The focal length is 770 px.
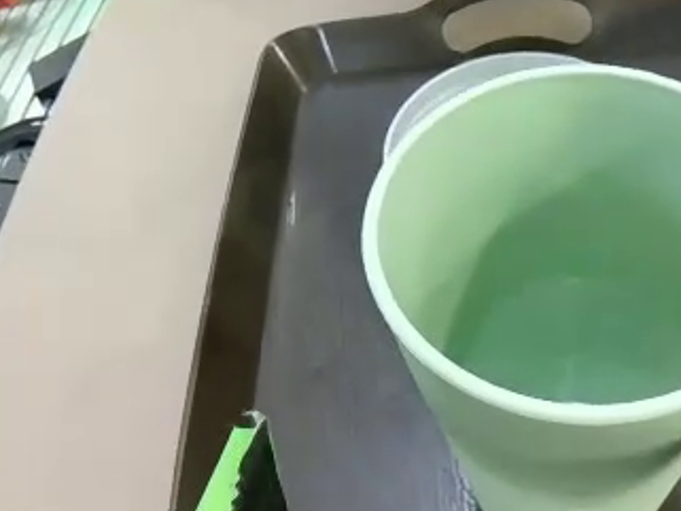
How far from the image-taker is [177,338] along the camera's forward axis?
0.350m

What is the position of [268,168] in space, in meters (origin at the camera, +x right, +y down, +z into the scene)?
(-0.037, -0.043, 0.383)

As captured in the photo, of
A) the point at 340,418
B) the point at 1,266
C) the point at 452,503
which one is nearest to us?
the point at 452,503

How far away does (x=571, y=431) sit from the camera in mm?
114

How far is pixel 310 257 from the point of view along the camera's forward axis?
1.153 feet

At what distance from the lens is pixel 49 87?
28.68 inches

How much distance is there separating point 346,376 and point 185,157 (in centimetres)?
17.5

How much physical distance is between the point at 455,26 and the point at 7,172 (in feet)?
1.499

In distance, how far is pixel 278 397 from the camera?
1.027ft

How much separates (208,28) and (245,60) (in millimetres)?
52

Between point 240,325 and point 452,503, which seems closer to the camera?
point 452,503

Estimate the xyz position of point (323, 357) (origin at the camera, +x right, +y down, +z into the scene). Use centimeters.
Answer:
(-0.8, 4.2, 32.0)

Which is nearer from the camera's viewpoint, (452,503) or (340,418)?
(452,503)

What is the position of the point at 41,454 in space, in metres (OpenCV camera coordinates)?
(-0.140, 0.091, 0.330)

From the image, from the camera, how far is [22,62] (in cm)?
79.7

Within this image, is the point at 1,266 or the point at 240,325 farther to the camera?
the point at 1,266

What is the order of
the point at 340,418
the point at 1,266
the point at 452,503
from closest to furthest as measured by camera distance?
1. the point at 452,503
2. the point at 340,418
3. the point at 1,266

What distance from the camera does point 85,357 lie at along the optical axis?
357 millimetres

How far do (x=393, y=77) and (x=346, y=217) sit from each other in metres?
0.098

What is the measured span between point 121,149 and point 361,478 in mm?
252

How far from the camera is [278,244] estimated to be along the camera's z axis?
1.182ft

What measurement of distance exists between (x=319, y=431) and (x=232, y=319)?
0.062 metres

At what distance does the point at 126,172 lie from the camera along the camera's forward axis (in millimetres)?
426
